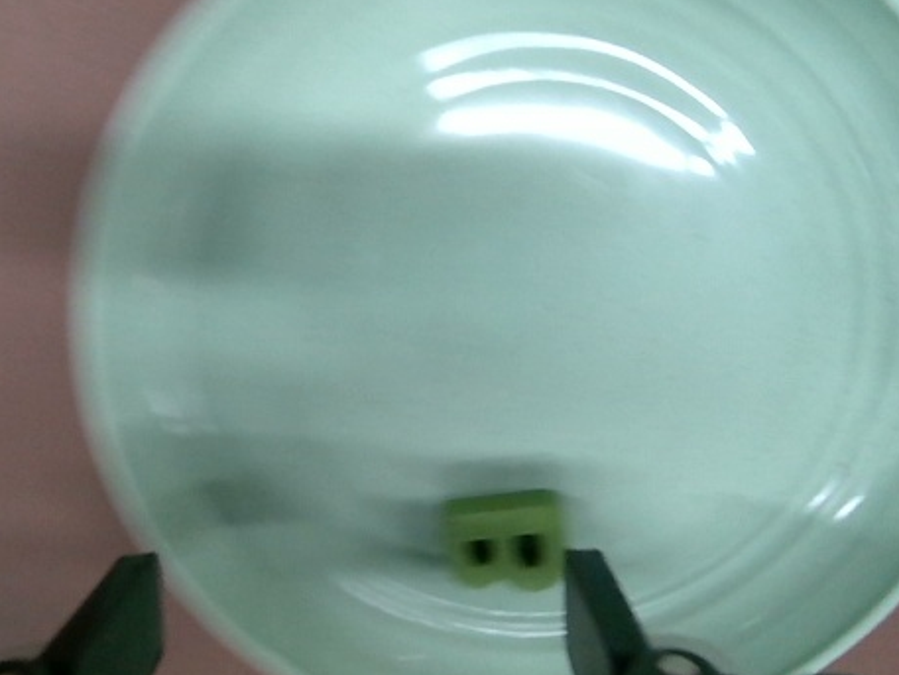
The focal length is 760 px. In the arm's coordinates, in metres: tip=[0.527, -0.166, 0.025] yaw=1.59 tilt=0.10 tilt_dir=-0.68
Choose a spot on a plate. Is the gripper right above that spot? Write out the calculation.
Plate: at (553, 168)
Spot straight below the gripper: (373, 516)
Gap right in the image ≈ 0.042 m
Gap up in the image ≈ 0.084 m
Image right, in the arm's axes = (cos(yaw), sin(yaw)) = (cos(1.59), sin(1.59)) = (-0.019, 1.000)
Image up, in the arm's axes = (-sin(yaw), cos(yaw)) = (-1.000, -0.019)
Move = gap right · image right + gap up · image up = 0.042 · (-0.019, 1.000) + 0.084 · (-1.000, -0.019) = (-0.085, 0.040) m
Target = tip + move = (0.527, -0.166) + (-0.085, 0.040) = (0.442, -0.126) m
Distance to move = √((-0.085)² + 0.040²) = 0.094 m
Lined up (within 0.02 m)? 0.094 ≥ 0.02, so no
